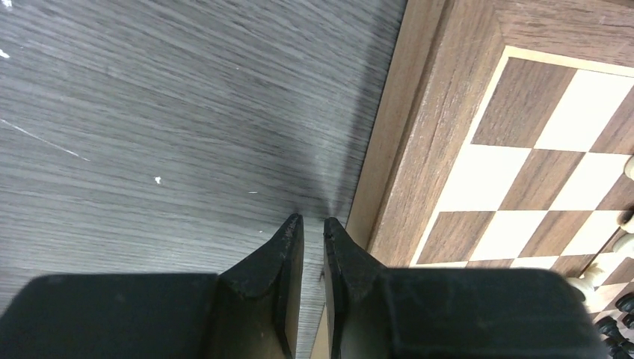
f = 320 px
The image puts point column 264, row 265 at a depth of 9 cm.
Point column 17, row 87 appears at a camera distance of 10 cm.
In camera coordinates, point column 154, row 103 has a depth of 11 cm.
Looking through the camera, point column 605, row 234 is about 17 cm away.
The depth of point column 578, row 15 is 10 cm.
